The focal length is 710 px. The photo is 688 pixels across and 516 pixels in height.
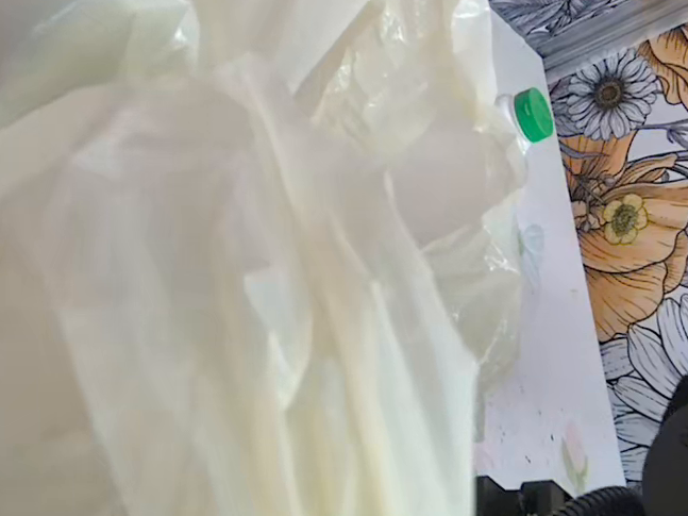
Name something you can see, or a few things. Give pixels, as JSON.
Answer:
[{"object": "bag", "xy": [19, 254]}]

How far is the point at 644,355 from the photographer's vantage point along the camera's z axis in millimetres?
876

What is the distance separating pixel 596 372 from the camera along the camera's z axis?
0.805m

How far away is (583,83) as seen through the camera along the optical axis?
993 millimetres

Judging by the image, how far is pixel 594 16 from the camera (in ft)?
3.117

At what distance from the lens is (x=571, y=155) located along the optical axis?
98.5 cm
